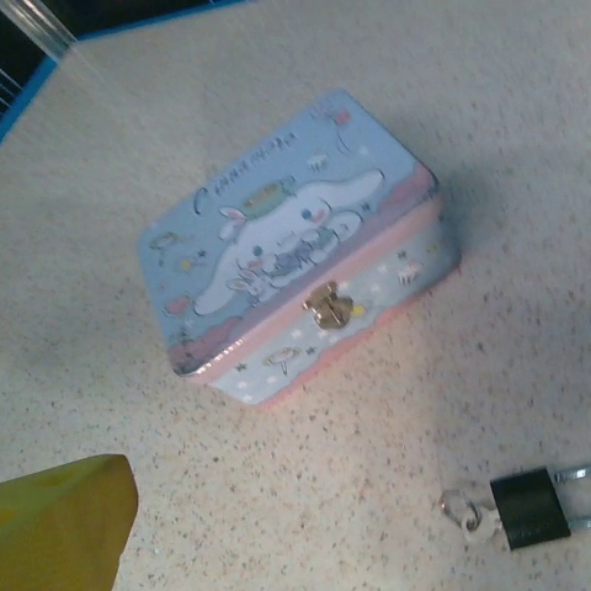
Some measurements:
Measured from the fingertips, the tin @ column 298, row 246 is 187 millimeters away.
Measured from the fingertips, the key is 172 millimeters away.
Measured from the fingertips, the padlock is 161 millimeters away.
